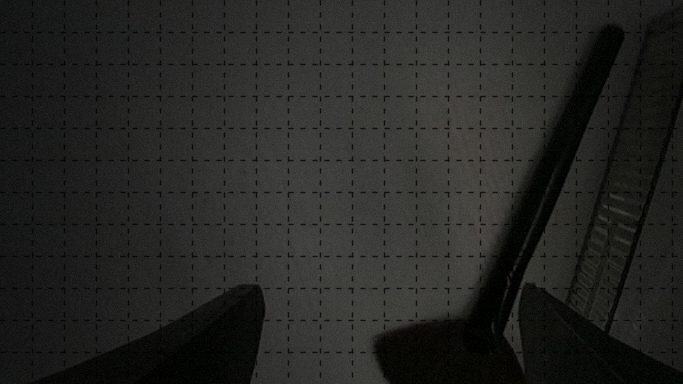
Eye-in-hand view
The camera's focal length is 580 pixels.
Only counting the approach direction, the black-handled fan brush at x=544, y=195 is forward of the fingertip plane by 88 millimetres.
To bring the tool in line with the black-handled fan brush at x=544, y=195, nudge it right.
